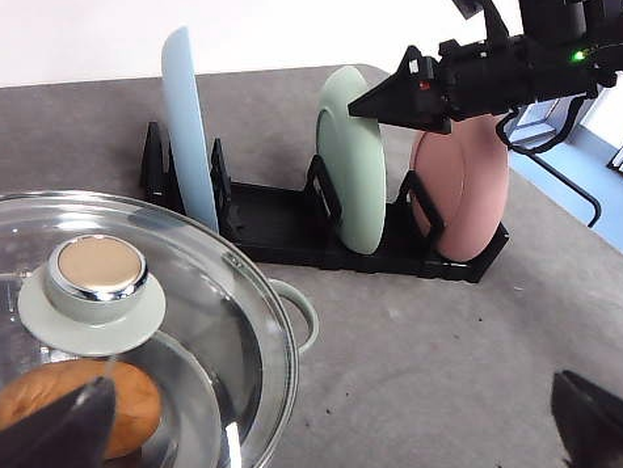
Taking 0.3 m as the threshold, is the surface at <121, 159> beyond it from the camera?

Yes

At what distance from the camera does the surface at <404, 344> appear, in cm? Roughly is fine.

61

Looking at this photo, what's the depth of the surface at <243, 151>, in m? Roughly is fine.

0.80

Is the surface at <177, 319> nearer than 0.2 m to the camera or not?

No

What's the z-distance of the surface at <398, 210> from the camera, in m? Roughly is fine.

0.77

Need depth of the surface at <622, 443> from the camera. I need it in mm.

93

